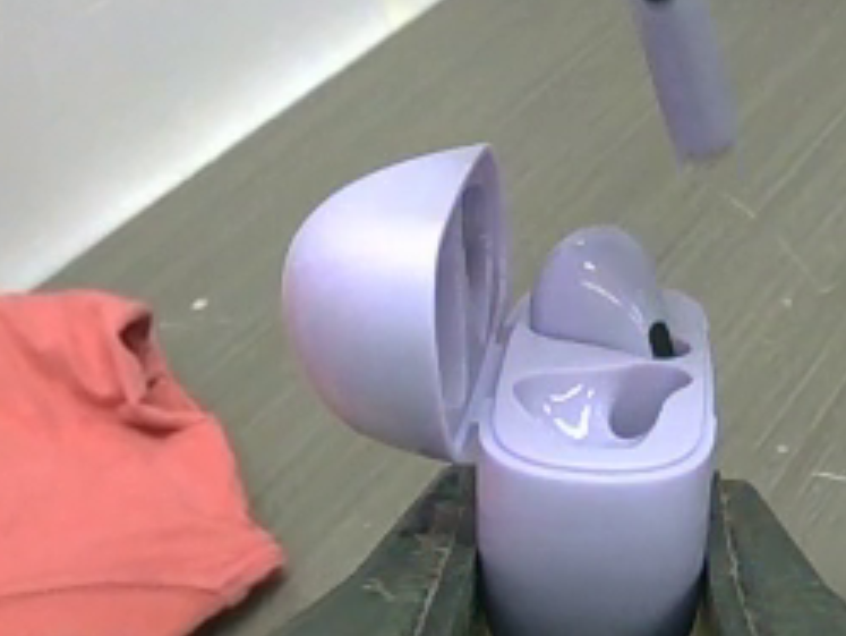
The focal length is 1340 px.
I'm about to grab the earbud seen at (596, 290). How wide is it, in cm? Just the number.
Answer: 1.2
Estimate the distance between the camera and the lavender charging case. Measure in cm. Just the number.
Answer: 11.0
